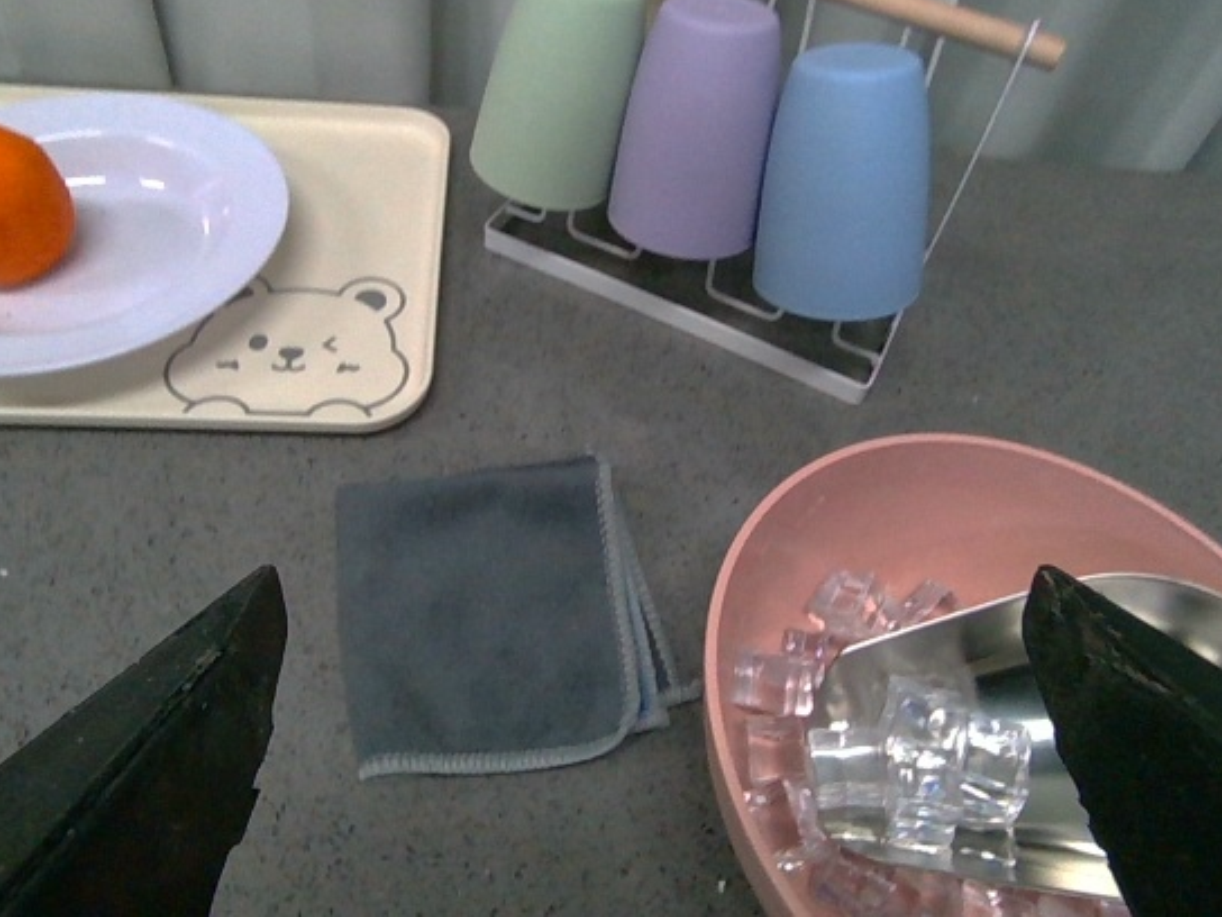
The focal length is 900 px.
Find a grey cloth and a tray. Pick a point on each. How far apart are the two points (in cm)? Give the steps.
Grey cloth: at (502, 637), depth ≈ 34.8 cm
Tray: at (351, 275), depth ≈ 49.2 cm
Gap in the image plane ≈ 18.4 cm
Depth gap = 49.2 − 34.8 = 14.4 cm
Distance = √(gap in the image plane² + depth gap²) = √(18.4² + 14.4²) = 23.4 cm
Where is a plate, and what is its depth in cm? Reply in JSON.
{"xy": [183, 196], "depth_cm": 51.8}
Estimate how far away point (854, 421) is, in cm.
45.5
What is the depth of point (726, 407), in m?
0.453
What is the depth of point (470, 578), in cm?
36.3
